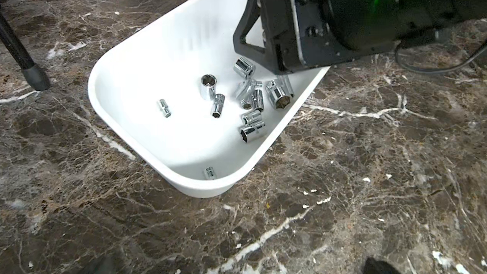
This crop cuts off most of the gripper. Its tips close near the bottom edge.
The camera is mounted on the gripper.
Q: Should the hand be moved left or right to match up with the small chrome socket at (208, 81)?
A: Left.
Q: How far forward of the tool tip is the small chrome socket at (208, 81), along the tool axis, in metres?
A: The small chrome socket at (208, 81) is 0.224 m ahead.
